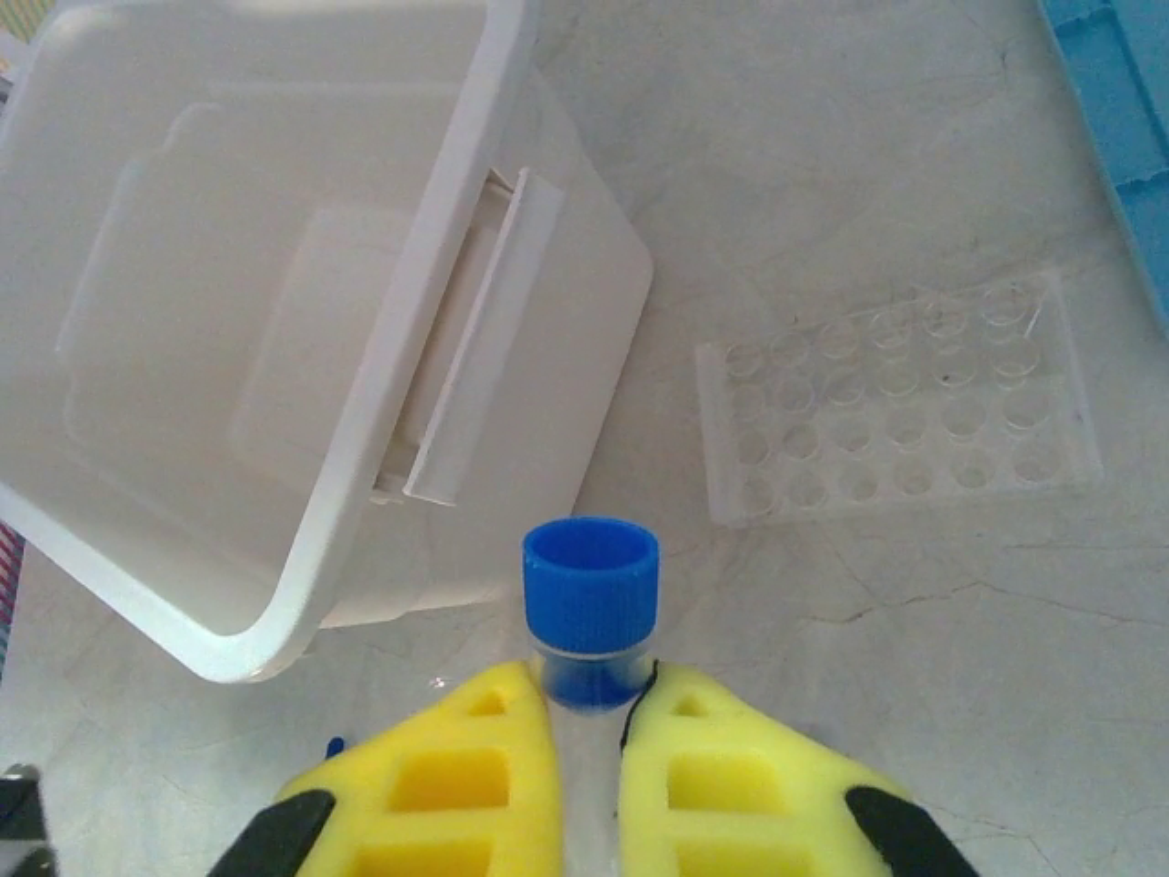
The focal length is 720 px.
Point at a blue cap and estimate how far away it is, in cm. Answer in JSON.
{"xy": [574, 552], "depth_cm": 8.2}
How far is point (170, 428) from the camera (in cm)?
45.7
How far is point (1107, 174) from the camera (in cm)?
27.0
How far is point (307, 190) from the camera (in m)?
0.473
